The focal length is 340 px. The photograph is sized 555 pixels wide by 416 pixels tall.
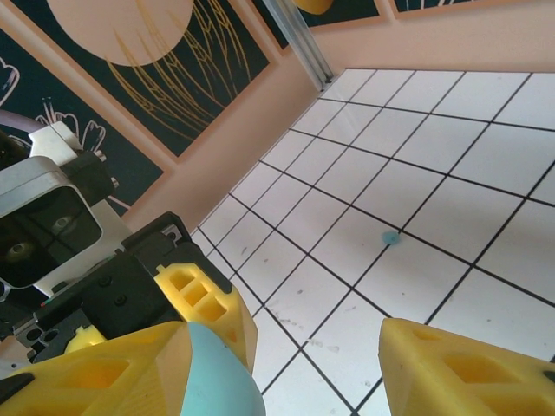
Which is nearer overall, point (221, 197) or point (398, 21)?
point (398, 21)

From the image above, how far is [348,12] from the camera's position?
2.150ft

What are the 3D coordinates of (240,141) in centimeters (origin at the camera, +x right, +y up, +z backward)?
(-8.7, 16.7, -81.6)

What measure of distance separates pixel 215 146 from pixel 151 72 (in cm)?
20.1

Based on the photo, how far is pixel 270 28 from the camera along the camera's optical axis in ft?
2.52

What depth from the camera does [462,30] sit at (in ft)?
1.69

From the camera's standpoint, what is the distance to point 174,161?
2.480 ft

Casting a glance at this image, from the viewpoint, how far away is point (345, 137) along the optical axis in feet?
2.10

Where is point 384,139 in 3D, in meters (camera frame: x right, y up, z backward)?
(0.180, 0.122, -0.575)

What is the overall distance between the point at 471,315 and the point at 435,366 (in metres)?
0.33

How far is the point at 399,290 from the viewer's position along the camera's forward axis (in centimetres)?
40.1

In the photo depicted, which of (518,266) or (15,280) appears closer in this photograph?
(15,280)

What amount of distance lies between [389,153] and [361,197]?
8.9cm

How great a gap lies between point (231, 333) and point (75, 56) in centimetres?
66.0

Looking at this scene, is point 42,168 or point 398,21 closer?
point 42,168

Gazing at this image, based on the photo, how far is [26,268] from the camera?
137mm

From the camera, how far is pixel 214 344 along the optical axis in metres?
0.13
